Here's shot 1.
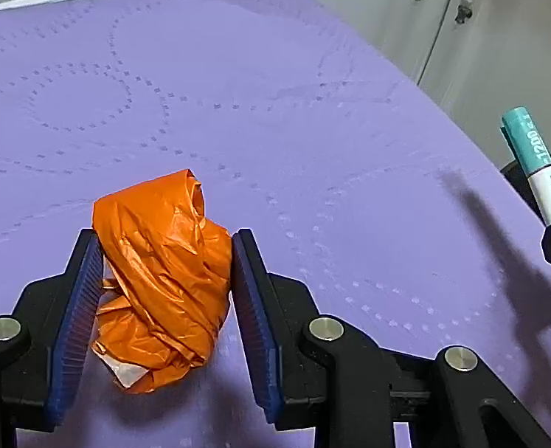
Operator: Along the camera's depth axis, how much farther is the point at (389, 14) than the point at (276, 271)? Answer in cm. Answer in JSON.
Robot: {"result_cm": 45.0}
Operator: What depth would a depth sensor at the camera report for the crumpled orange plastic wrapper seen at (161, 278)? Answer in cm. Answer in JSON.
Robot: {"result_cm": 10.6}
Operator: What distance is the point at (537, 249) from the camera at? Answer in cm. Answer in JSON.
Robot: {"result_cm": 22.7}
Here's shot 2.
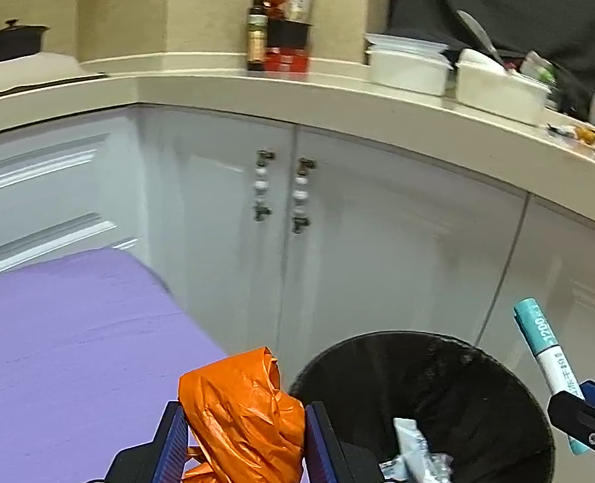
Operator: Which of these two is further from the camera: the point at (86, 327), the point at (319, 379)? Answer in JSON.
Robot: {"result": "point at (319, 379)"}
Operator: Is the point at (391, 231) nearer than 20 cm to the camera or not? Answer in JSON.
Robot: {"result": false}
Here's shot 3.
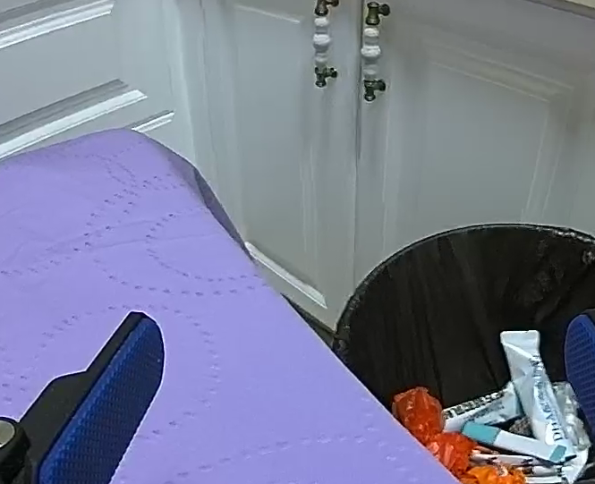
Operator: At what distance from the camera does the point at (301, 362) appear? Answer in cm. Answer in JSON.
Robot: {"result_cm": 27.0}
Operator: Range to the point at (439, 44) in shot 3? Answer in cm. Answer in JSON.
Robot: {"result_cm": 53.8}
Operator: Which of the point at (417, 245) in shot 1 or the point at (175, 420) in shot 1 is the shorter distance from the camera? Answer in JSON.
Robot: {"result": "point at (175, 420) in shot 1"}
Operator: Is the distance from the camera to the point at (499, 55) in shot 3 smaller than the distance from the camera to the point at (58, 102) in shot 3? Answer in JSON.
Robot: {"result": true}
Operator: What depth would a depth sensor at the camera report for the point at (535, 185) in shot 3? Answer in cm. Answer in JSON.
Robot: {"result_cm": 53.6}
